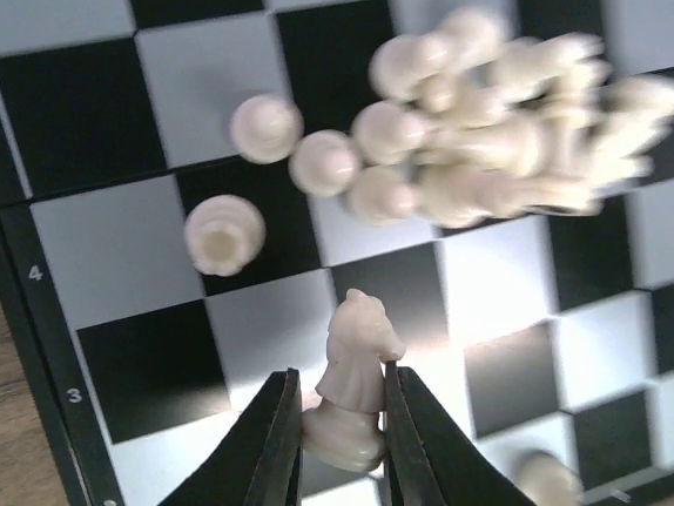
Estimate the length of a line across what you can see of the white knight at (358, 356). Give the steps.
True span ≈ 3.4 cm
Endpoints: (335, 467), (372, 296)
Span in the image = √((372 − 335)² + (467 − 296)²) = 175 px
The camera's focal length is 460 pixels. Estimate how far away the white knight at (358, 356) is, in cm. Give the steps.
Depth = focal length × true span ÷ span in the image = 460 × 3.4 ÷ 175 = 8.9 cm
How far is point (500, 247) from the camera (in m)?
0.130
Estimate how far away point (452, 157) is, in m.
0.111
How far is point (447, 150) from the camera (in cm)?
10.9
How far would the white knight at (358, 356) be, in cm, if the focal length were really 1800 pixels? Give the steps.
Depth = focal length × true span ÷ span in the image = 1800 × 3.4 ÷ 175 = 35.0 cm
